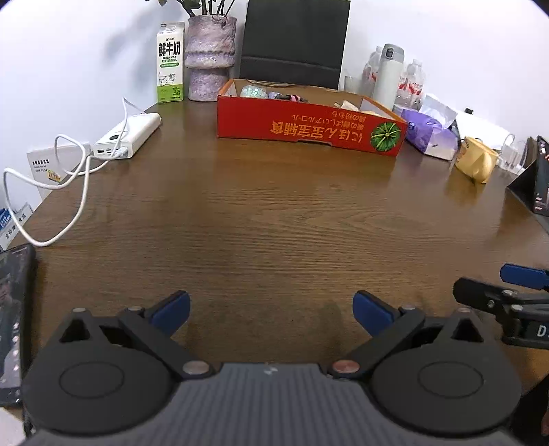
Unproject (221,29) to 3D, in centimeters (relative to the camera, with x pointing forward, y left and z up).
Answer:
(46.8, 12.2, 48.1)

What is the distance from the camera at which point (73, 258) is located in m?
0.178

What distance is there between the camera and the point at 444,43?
1.720 ft

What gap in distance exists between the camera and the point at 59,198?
0.241 meters

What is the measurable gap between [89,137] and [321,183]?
89.1 centimetres

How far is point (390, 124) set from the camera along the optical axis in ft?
1.233

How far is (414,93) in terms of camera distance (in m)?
0.616

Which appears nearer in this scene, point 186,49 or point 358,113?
point 358,113

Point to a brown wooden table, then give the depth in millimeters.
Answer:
(274, 213), 253 millimeters

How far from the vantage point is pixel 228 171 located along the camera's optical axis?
0.309 meters

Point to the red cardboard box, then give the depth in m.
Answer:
(309, 125), 0.378 m

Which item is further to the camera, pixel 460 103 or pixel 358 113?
pixel 460 103

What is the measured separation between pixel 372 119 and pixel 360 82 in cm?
40.0

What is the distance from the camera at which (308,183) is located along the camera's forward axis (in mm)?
304

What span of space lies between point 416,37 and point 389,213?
0.707m

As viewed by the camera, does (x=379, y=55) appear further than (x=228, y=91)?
Yes

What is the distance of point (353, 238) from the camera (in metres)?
0.234

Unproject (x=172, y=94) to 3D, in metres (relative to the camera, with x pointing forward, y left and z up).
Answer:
(0.584, 0.270, 0.364)

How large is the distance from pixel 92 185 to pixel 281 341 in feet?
0.958
